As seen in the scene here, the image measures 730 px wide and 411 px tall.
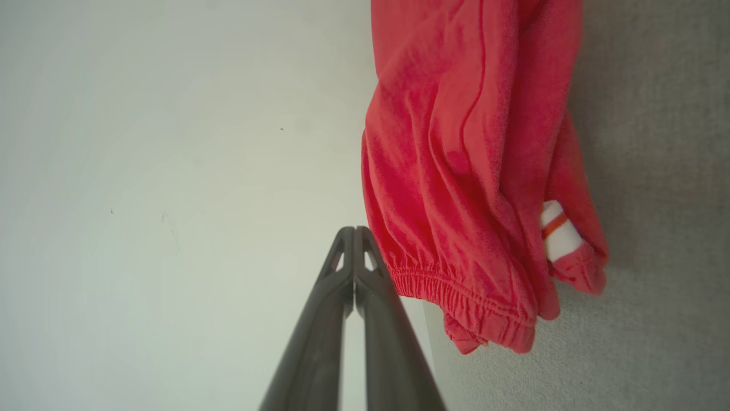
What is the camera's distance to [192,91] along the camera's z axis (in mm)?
479

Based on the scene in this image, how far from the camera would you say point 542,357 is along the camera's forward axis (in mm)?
230

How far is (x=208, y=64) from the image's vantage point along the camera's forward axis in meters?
0.470

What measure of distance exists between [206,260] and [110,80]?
0.365 meters

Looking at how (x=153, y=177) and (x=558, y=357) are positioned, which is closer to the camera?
(x=558, y=357)

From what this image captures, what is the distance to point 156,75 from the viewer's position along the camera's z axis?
1.551 ft

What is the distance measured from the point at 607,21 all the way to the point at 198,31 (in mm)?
557

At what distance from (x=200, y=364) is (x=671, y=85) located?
791 mm

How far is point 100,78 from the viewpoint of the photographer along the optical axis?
46.6cm

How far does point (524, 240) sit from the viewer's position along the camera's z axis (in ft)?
0.479

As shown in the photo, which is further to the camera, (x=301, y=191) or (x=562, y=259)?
(x=301, y=191)

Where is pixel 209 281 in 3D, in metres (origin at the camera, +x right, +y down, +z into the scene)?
(-0.311, 0.157, 0.553)

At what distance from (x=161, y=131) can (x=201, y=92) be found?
0.108 meters

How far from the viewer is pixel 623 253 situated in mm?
155

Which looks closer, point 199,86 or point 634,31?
point 634,31

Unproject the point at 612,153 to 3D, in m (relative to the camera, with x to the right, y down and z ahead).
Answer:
(0.139, -0.028, 0.151)

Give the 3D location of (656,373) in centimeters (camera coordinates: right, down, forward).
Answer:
(17.3, 10.1, 15.2)

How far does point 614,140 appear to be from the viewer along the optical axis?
14.8cm

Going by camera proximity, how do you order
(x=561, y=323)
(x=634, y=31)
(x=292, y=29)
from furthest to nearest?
1. (x=292, y=29)
2. (x=561, y=323)
3. (x=634, y=31)

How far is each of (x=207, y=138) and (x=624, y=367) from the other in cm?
59.8

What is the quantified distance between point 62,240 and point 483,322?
2.474 ft

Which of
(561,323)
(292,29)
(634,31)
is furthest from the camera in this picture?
(292,29)

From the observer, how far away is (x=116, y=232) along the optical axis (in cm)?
53.7
